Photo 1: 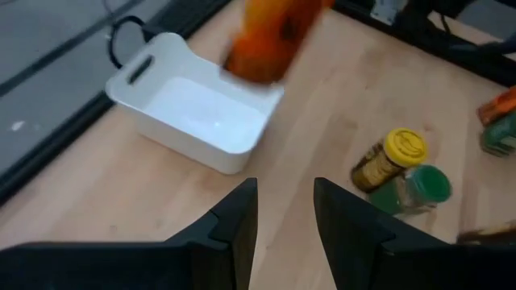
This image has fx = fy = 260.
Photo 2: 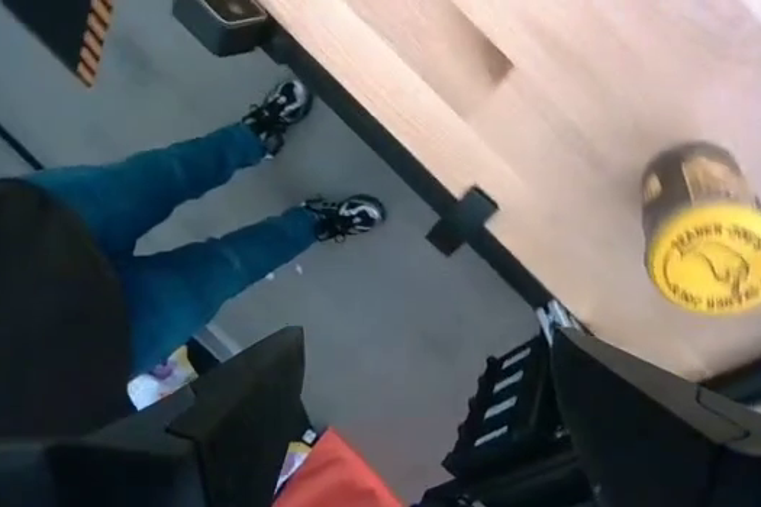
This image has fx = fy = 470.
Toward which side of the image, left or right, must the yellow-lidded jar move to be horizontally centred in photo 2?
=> left
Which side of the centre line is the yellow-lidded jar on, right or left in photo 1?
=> right
